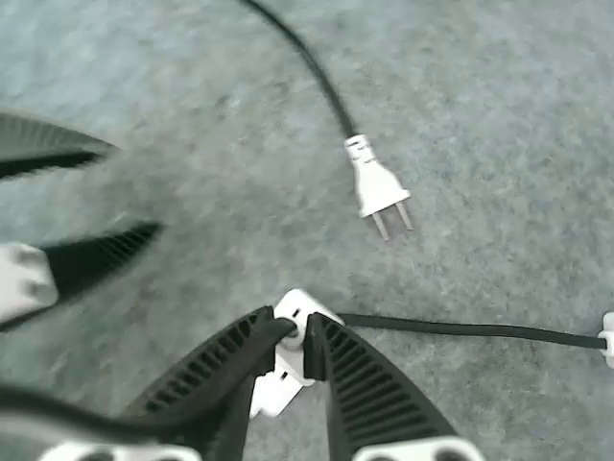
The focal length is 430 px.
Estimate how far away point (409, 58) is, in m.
0.222
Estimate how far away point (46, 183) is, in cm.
20.4
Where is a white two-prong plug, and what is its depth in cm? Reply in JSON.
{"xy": [380, 191], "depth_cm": 20.5}
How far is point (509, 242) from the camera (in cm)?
22.2
